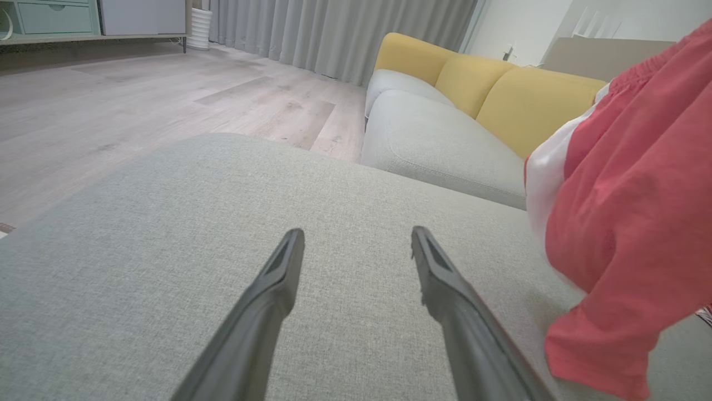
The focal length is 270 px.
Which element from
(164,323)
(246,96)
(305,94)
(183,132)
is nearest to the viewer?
(164,323)

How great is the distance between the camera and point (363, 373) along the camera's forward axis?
0.185 meters

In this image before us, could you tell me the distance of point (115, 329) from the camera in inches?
6.60

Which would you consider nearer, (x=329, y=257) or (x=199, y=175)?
(x=329, y=257)

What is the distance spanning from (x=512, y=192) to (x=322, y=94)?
223.3 cm

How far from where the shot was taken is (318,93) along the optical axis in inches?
99.10

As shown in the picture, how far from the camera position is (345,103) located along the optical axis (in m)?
2.476

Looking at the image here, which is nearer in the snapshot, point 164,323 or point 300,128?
point 164,323

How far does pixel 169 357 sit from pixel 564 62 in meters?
2.011

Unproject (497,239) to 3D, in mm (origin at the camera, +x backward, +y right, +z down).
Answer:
(-359, 188, 35)

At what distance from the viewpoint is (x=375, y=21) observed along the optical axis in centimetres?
316.6

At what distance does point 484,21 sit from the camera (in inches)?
105.98

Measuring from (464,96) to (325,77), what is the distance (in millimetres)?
2098

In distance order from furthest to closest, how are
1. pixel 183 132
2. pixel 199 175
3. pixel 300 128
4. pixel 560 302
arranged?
1. pixel 300 128
2. pixel 183 132
3. pixel 199 175
4. pixel 560 302

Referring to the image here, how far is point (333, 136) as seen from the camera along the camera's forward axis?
1.667m

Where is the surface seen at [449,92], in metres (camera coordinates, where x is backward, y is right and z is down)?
(-2.140, 0.740, -0.952)

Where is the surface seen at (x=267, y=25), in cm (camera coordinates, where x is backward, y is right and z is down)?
(-323.5, -107.5, -226.9)

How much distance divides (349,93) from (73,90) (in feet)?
7.338

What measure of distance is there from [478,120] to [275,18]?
2.933 metres

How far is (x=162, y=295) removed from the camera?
0.630 ft

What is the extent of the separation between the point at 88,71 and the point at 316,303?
2.159m

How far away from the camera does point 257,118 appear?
1558 millimetres
